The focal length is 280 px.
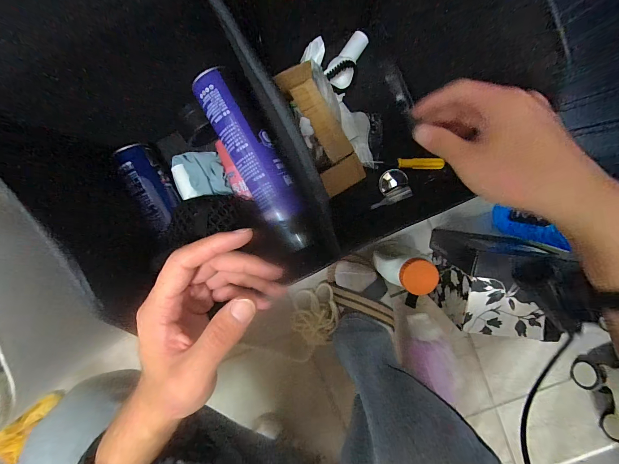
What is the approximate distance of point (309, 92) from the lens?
16.49 inches

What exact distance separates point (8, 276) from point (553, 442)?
98.2 centimetres

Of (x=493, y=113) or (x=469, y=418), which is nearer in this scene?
(x=493, y=113)

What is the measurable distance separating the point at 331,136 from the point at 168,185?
289mm

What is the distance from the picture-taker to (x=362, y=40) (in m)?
0.478

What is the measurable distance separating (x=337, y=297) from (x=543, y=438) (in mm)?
551

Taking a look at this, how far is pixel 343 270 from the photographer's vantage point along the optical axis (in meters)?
0.529

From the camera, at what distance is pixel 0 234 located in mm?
327

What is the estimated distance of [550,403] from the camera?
602mm

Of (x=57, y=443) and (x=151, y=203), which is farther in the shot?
(x=151, y=203)

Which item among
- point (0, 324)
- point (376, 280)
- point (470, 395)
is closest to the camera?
point (0, 324)

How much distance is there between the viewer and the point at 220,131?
397 mm

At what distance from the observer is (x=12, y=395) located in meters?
0.320

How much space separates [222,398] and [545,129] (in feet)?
2.175

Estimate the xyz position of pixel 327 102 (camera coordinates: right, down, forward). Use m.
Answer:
(0.027, -0.194, 0.425)

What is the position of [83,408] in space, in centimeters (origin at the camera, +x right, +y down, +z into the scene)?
(-23.3, 18.3, 29.4)

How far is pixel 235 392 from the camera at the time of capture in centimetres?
59.2

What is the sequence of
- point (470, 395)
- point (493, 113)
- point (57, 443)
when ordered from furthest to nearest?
point (470, 395) > point (57, 443) > point (493, 113)

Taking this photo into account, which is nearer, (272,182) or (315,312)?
(272,182)

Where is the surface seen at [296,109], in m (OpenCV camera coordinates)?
(-0.019, -0.175, 0.408)

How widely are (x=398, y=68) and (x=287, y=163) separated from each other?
0.283m

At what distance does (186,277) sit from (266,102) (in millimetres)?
285

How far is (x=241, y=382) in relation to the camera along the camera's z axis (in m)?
0.594
